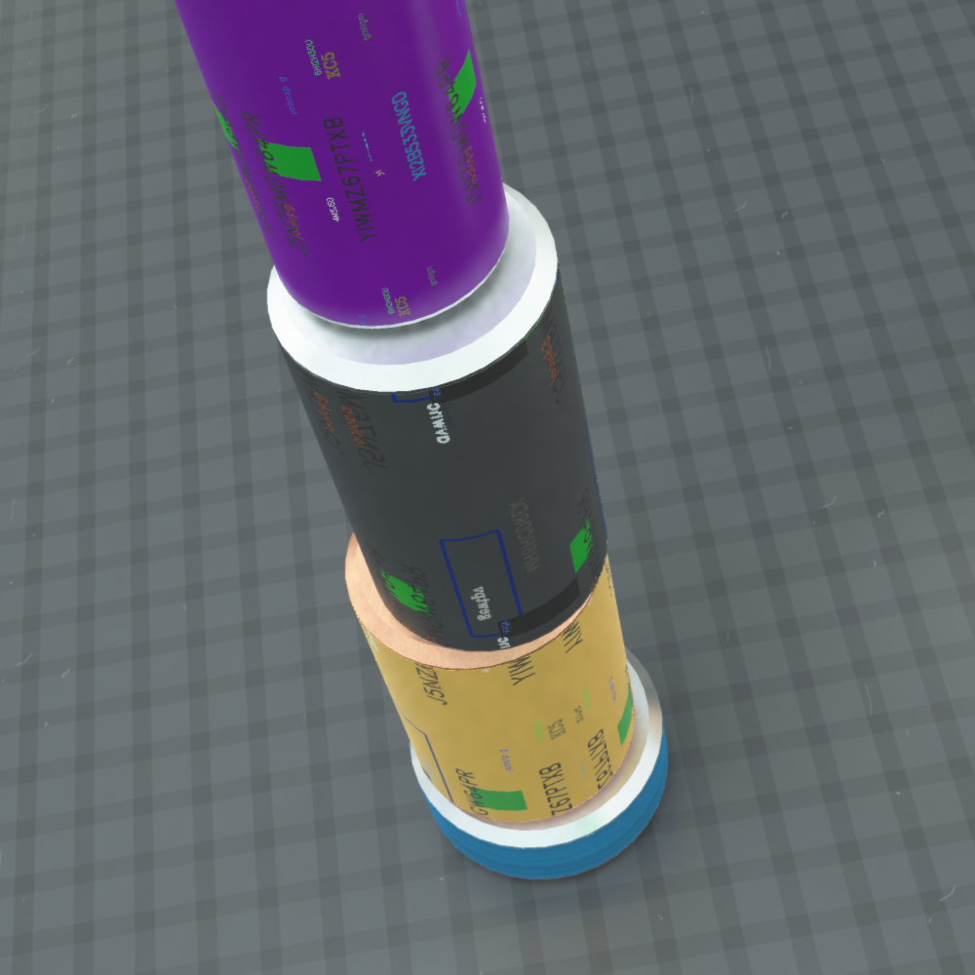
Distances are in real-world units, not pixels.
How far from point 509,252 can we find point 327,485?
31.9cm

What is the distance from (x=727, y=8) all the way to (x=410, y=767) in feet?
1.324

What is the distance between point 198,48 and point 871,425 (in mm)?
402

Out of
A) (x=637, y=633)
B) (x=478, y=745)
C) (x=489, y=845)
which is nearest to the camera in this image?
(x=478, y=745)

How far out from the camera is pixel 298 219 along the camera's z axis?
0.348 meters

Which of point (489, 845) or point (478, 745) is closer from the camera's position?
point (478, 745)

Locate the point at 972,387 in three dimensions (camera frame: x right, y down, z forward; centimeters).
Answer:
(18.7, -3.8, 66.9)

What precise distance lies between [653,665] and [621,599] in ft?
0.100

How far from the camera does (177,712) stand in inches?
25.27

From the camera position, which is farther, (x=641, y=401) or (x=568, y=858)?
(x=641, y=401)

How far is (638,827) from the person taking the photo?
22.74 inches

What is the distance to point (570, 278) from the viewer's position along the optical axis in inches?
28.85

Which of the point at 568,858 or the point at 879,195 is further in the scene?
the point at 879,195

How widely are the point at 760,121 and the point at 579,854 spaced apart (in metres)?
0.357

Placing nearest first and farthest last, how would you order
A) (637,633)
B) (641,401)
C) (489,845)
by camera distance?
(489,845)
(637,633)
(641,401)

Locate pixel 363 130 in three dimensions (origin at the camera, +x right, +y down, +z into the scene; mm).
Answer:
(-23, -67, 326)

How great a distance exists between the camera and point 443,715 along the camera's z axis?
0.498m

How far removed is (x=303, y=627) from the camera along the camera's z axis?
655mm

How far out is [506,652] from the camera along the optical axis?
47.0 centimetres

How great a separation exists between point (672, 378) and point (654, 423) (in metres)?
0.023

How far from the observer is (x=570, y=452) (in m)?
0.421

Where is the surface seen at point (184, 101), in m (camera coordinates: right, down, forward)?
(-0.145, -0.185, 0.834)

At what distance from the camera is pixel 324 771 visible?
0.619 metres
